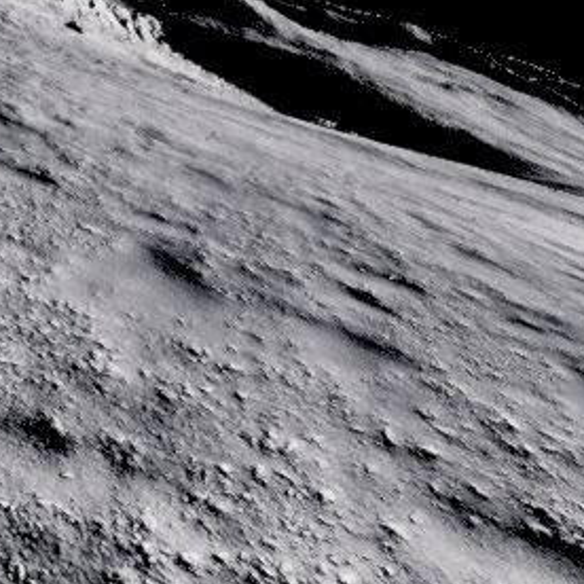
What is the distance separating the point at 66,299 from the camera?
4532 mm

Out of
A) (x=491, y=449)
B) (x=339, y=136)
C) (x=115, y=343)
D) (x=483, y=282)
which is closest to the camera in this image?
(x=115, y=343)

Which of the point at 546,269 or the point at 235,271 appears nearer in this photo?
the point at 235,271

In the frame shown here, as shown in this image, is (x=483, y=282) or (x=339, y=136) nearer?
(x=483, y=282)

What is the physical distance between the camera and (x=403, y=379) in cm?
515

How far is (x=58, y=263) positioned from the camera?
505cm

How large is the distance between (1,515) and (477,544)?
7.66 ft

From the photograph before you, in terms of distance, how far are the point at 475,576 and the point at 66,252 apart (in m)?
3.74

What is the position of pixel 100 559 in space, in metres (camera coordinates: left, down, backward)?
(0.75, 1.04, -2.51)

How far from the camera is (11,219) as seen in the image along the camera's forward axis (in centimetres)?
558

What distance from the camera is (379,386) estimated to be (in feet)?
16.1

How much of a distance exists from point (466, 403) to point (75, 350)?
2.87m

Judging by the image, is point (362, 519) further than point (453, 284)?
No

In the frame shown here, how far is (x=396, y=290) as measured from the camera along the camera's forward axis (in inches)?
286

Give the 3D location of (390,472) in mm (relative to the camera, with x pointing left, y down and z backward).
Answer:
(-532, 1024, -3886)

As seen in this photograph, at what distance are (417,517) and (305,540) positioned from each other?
0.77 metres

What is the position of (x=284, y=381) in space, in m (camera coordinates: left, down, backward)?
(0.07, 0.60, -4.48)

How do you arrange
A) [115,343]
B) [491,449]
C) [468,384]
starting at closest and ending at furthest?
[115,343] → [491,449] → [468,384]

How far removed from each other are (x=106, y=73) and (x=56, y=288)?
47.5m

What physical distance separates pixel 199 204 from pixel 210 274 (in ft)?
7.50

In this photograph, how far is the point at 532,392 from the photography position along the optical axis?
5791 mm

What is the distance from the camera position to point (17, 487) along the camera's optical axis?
107 inches

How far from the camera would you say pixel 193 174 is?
30.8 ft
